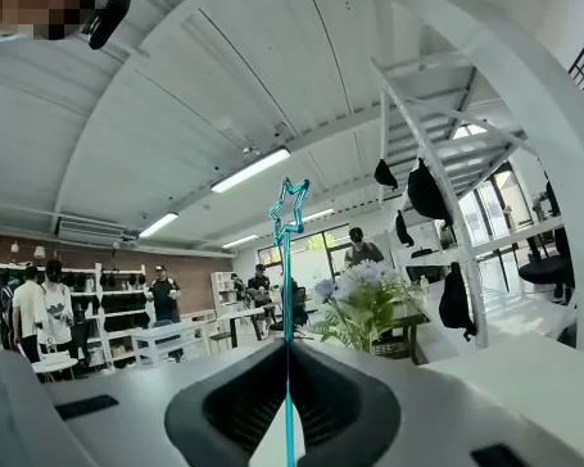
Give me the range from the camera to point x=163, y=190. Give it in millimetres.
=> The depth is 3138 mm.
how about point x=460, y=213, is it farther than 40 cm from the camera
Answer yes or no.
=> yes
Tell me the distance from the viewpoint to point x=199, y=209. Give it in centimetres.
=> Somewhere near 423 cm.
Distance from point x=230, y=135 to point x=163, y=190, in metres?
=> Around 1.77 m, point to point.
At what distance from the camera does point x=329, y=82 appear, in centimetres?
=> Point x=329, y=82 sits about 195 cm away.
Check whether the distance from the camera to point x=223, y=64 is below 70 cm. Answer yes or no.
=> no
